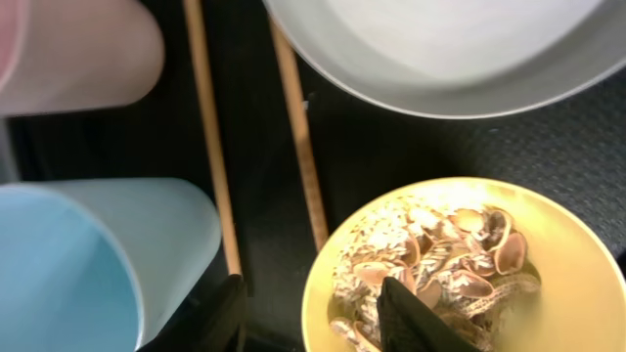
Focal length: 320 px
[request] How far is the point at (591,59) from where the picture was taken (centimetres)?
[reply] 13.1 centimetres
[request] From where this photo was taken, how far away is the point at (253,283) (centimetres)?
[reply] 18.5 centimetres
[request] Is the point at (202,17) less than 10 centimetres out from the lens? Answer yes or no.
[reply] no
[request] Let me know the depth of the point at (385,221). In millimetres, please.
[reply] 148 millimetres
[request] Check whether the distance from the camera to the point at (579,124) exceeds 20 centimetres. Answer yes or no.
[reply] no
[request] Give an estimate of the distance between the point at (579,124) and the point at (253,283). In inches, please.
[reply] 7.3 inches
